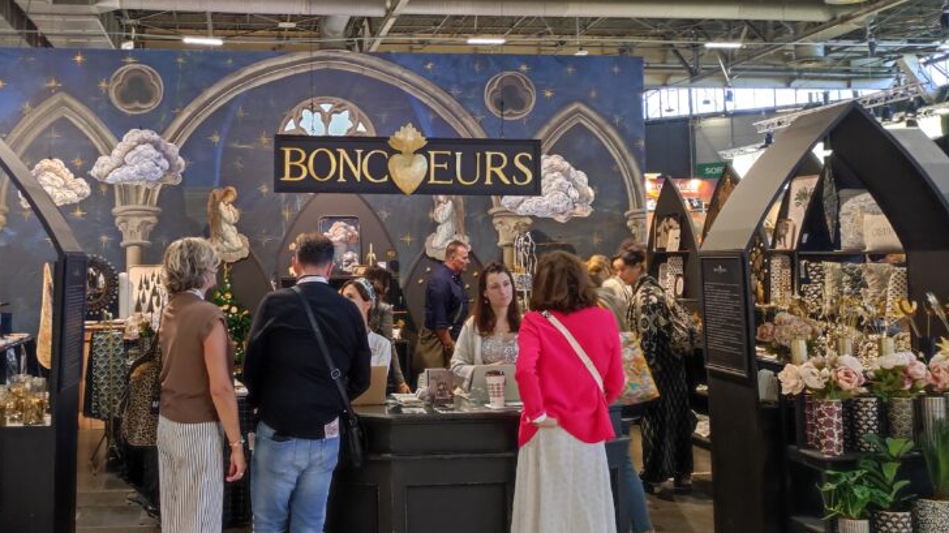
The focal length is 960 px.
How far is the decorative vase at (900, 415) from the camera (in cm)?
477.0
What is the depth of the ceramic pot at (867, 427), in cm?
469.3
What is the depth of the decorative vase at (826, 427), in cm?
458.7
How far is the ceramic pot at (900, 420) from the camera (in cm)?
477.0
